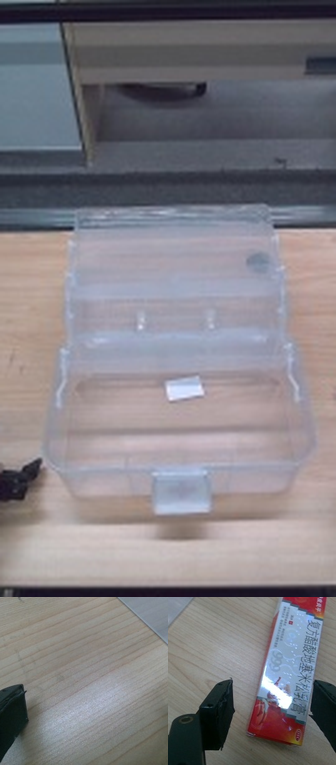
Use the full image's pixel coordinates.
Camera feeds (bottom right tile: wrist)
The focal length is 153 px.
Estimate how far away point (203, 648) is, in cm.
14.5
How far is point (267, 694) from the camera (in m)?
0.11
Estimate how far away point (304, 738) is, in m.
0.13
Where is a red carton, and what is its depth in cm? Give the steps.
Pixel: (290, 667)
Edge pixels: (264, 662), (314, 672)
Size in pixels = √((314 - 264)² + (672 - 662)²) = 51 px
True size ≈ 4.0 cm
Depth = focal length · true size / size in pixels = 153 · 4.0 / 51 = 12.0 cm
